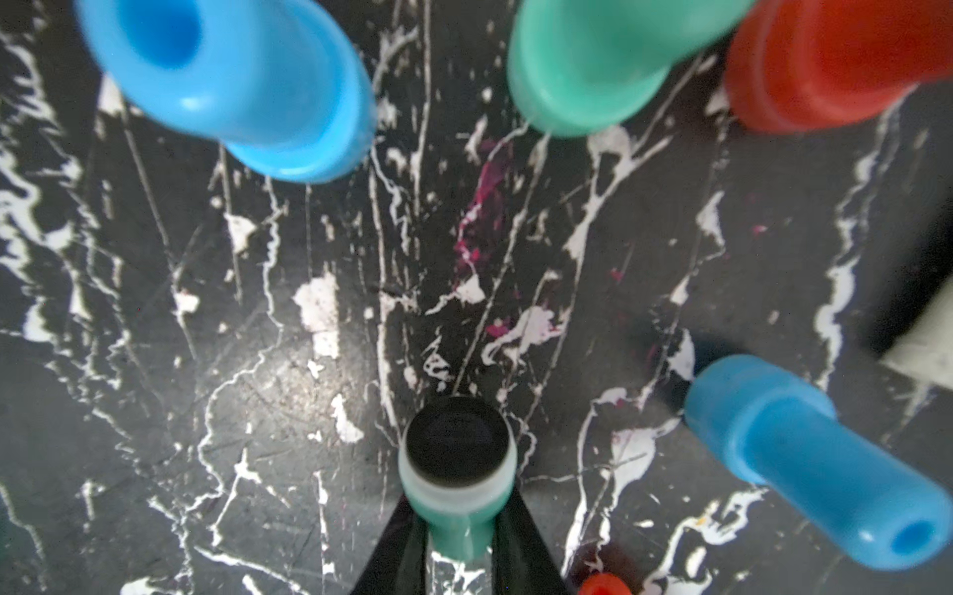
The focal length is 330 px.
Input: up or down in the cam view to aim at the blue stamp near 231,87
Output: up
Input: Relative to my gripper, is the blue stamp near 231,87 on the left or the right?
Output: left
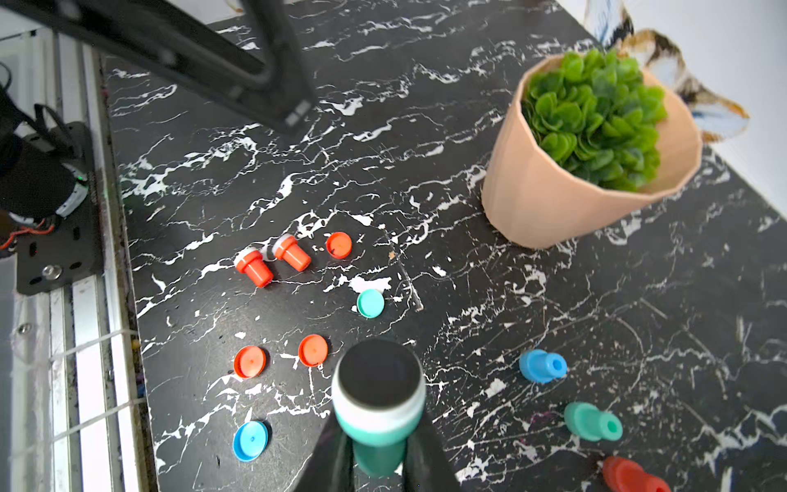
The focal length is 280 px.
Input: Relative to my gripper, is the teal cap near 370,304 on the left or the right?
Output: left
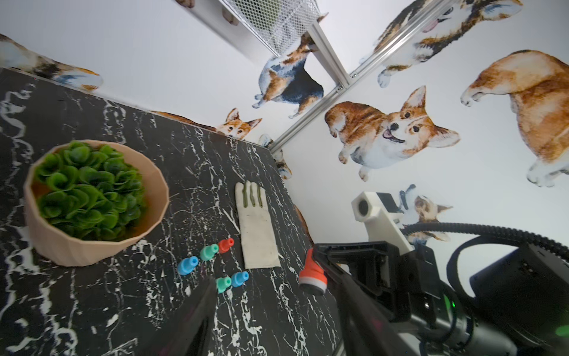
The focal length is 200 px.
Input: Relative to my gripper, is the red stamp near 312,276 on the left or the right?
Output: right
